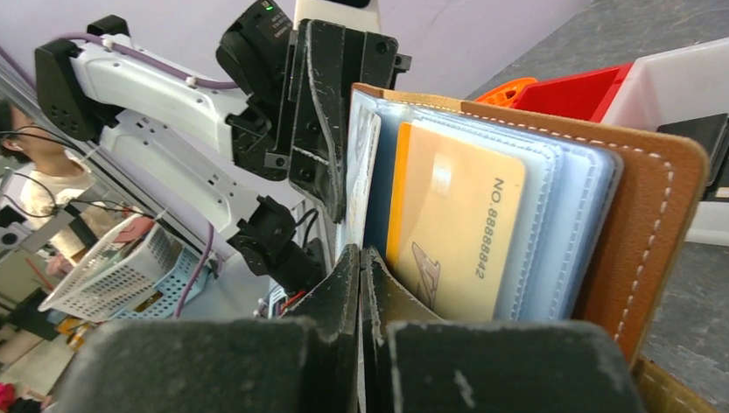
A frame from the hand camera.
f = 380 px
Question: Report the depth value at point 437,241.
A: 25 millimetres
B: 52 millimetres
C: 109 millimetres
Answer: C: 109 millimetres

Question: Any idea how far point 437,241 is from point 297,284?
A: 238 millimetres
B: 119 millimetres
C: 478 millimetres
D: 959 millimetres
Answer: C: 478 millimetres

Question: Is point 359,153 nearer the camera than point 297,284, or is it the reverse?
A: point 359,153
B: point 297,284
Answer: A: point 359,153

Question: How far off is point 56,203 from whoever took this picture?
A: 346 millimetres
B: 1615 millimetres
C: 747 millimetres
Answer: C: 747 millimetres

Question: Of the two, point 478,76 and point 719,42, which is closest to the camera?
A: point 719,42
B: point 478,76
Answer: A: point 719,42

Question: For this image, determine the depth of point 330,139.
A: 309 millimetres
B: 81 millimetres
C: 197 millimetres
D: 126 millimetres
Answer: C: 197 millimetres

Question: Point 359,153 to point 330,139, how far?
A: 21 millimetres
B: 31 millimetres
C: 15 millimetres
D: 44 millimetres
Answer: D: 44 millimetres

